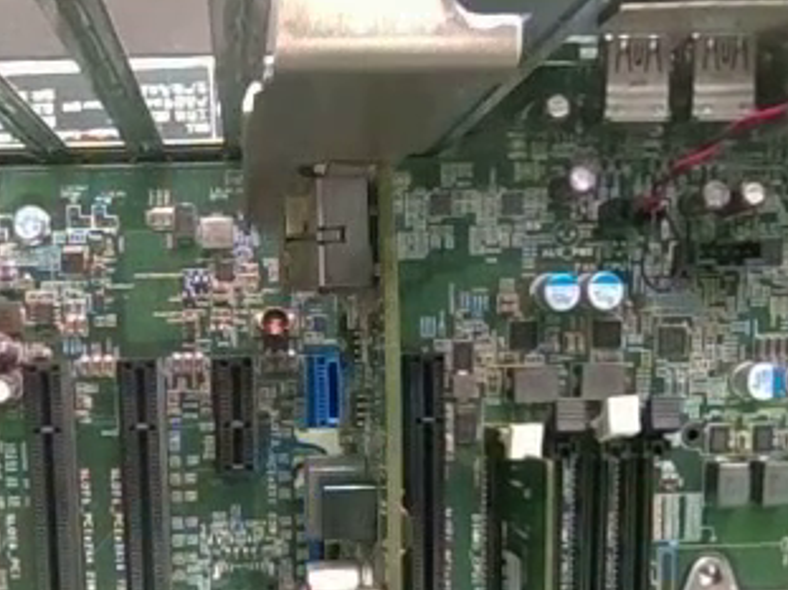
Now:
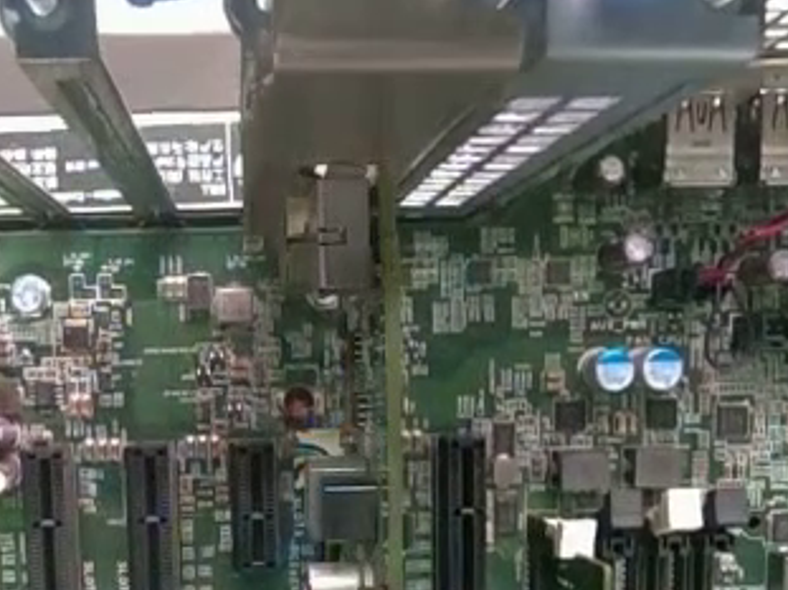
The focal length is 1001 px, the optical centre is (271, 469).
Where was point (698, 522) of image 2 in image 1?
[636, 428]
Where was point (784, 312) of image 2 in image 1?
[717, 240]
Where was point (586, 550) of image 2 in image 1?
[534, 451]
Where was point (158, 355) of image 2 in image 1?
[147, 280]
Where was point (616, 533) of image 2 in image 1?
[562, 437]
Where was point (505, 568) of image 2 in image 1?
[464, 475]
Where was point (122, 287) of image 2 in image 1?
[115, 217]
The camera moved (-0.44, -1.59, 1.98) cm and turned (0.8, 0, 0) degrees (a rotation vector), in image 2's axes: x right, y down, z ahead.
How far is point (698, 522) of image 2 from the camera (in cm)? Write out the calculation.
Match in image 1: (636, 428)
Lens distortion: small
Without the rotation = (636, 428) rotated by (-0.8, 0, 0) degrees = (636, 442)
Shift in y = 442 − 522 = -80 px
Pixels from centre = 442 − 469 = -27 px
Depth = (focal length × move down − pixels from centre × move ahead) ÷ shift = (1001 × (-1.59) − (-27) × 1.98) ÷ (-80) = (-1591.59 − (-53.46)) ÷ (-80) = -1538.13 ÷ (-80) = 19.2 cm
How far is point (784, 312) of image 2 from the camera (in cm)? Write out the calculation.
Match in image 1: (717, 240)
Lens distortion: small
Without the rotation = (717, 240) rotated by (-0.8, 0, 0) degrees = (716, 255)
Shift in x = 716 − 784 = -68 px
Pixels from centre = 716 − 271 = 445 px
Depth = (focal length × move right − pixels from centre × move ahead) ÷ shift = (1001 × (-0.44) − 445 × 1.98) ÷ (-68) = (-440.44 − 881.1) ÷ (-68) = -1321.54 ÷ (-68) = 19.4 cm
